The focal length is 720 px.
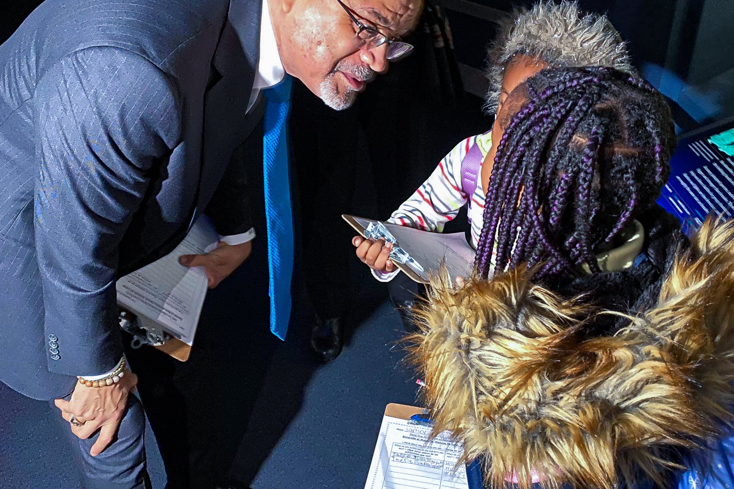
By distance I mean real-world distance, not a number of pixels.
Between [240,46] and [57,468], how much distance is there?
1.58m

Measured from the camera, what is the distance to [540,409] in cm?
98

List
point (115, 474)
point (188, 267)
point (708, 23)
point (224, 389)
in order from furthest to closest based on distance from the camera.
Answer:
1. point (708, 23)
2. point (224, 389)
3. point (188, 267)
4. point (115, 474)

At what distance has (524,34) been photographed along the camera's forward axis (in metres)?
1.62

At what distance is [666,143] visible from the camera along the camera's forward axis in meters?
1.05

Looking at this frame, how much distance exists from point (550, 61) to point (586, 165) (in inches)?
25.2

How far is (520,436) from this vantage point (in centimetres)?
100

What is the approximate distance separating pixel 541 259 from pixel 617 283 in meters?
0.12

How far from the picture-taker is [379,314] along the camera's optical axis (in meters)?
2.90

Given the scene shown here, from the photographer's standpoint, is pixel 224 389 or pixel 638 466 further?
pixel 224 389

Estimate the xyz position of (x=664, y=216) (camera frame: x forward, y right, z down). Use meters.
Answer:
(1.15, 0.49, -0.05)

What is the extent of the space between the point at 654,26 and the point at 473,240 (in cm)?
217

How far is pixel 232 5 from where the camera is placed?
134cm

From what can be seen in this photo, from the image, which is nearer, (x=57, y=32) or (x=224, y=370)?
(x=57, y=32)

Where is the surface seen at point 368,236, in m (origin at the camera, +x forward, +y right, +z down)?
(1.57, 0.00, -0.02)

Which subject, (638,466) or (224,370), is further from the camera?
(224,370)

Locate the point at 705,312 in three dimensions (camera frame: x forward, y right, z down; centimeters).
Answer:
(101, 49, 10)

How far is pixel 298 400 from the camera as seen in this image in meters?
2.54

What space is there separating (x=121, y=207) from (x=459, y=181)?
0.91 meters

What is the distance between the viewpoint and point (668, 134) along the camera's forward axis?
1.06 metres

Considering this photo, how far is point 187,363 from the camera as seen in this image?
1.79 meters

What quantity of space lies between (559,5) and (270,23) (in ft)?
2.37

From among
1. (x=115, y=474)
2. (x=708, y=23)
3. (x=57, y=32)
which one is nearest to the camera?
(x=57, y=32)
